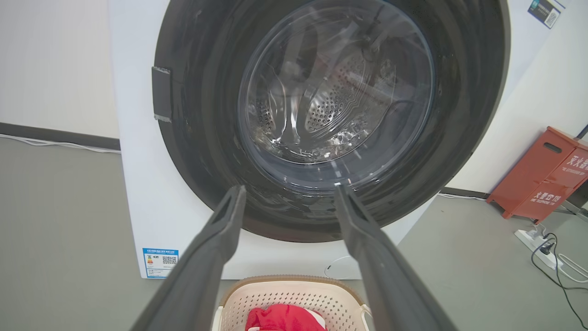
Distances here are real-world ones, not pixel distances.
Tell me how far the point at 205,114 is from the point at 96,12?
0.593m

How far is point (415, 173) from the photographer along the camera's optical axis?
380 millimetres

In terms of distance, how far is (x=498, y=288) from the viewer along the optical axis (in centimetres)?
66.9

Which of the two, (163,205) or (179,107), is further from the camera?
(163,205)

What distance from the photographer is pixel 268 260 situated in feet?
1.627

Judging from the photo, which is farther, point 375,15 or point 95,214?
point 95,214

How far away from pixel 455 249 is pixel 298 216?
71.1cm

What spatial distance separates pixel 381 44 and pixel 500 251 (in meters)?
0.984

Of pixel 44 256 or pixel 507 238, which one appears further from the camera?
pixel 507 238

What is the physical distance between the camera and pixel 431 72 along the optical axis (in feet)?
1.036

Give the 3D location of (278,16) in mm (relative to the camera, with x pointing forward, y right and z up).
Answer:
(261, -15, 171)

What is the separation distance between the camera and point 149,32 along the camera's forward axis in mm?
250

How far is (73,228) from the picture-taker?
0.526 m

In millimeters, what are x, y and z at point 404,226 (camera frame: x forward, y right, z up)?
(495, 254, -151)

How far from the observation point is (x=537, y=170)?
934 millimetres

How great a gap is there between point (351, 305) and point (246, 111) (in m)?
0.440

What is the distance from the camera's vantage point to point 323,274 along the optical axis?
554mm

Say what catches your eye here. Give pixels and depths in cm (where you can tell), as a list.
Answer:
- power strip [537,242]: 82.8 cm
- red box [542,176]
